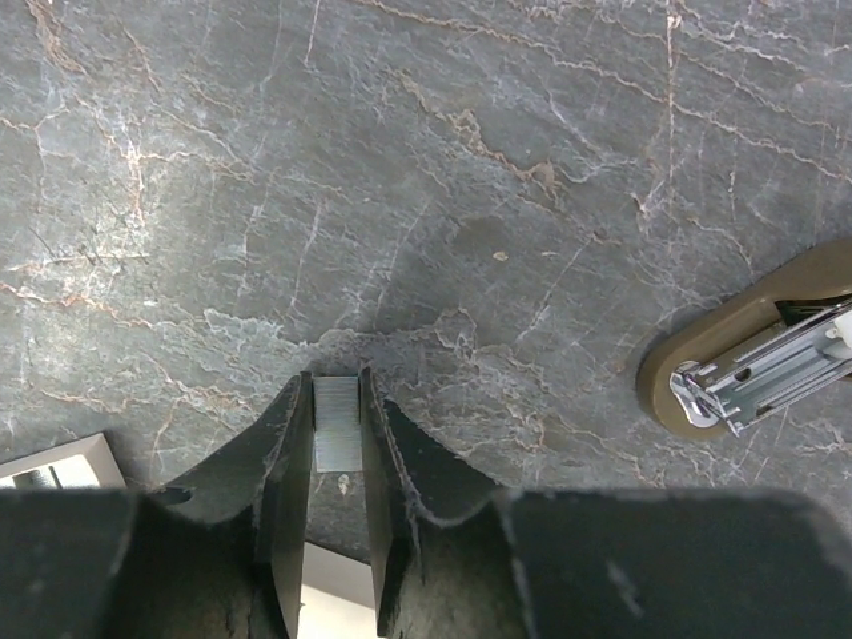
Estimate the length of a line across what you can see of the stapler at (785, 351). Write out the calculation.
Real size ~ 3.0 cm
Edges: (761, 280), (802, 398)
Apparent size = sqrt((802 - 761)**2 + (398 - 280)**2) = 125 px
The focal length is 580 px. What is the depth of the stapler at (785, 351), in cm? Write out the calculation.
Depth = focal length * real size / apparent size = 580 * 3.0 / 125 = 13.9 cm
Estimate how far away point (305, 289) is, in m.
0.15
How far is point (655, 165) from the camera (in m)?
0.14
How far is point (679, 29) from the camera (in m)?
0.14
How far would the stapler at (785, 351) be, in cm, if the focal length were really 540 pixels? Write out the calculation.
Depth = focal length * real size / apparent size = 540 * 3.0 / 125 = 13.0 cm
